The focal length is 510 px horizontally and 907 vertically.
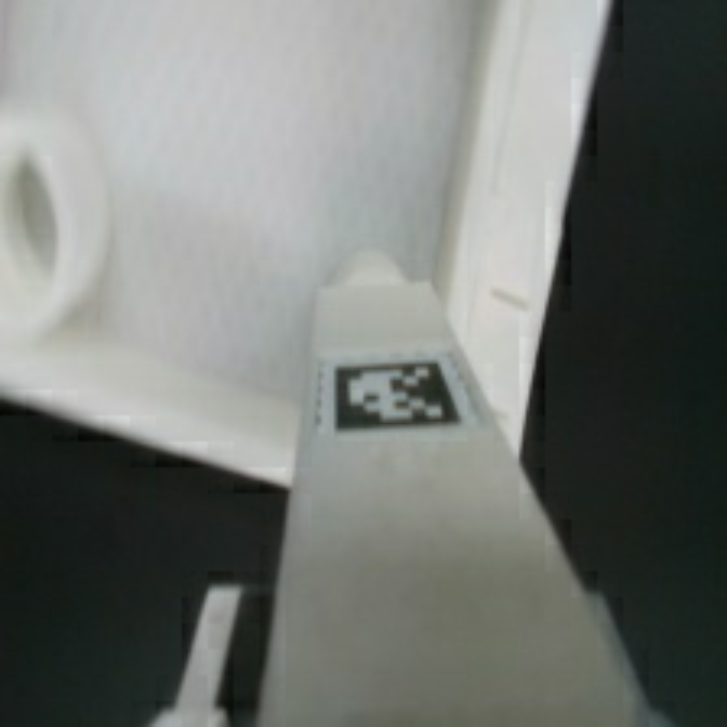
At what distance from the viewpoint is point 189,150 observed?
0.533 ft

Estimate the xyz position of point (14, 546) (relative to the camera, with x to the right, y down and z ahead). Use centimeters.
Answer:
(-12.6, 3.8, 18.2)

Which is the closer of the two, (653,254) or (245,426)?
(245,426)

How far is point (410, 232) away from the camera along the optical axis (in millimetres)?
170

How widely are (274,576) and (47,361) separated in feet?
0.272

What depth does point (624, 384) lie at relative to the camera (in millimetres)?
182

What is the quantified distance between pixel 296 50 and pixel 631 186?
0.371ft

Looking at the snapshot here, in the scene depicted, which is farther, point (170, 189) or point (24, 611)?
point (24, 611)

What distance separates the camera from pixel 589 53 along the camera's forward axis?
0.456ft

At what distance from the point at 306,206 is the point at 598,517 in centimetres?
12.3

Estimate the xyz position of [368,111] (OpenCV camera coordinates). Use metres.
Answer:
(0.000, -0.044, 0.164)

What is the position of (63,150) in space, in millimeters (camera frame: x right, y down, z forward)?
(-85, -33, 144)

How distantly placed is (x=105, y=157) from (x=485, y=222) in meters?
0.117

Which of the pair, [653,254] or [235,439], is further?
[653,254]

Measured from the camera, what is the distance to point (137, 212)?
6.46 inches

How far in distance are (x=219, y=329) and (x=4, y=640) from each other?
0.349ft

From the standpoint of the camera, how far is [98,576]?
18.5 cm

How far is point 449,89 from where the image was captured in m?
0.163

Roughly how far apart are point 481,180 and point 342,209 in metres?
0.047

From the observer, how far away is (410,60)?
0.531ft

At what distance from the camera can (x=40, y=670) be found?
0.190 m
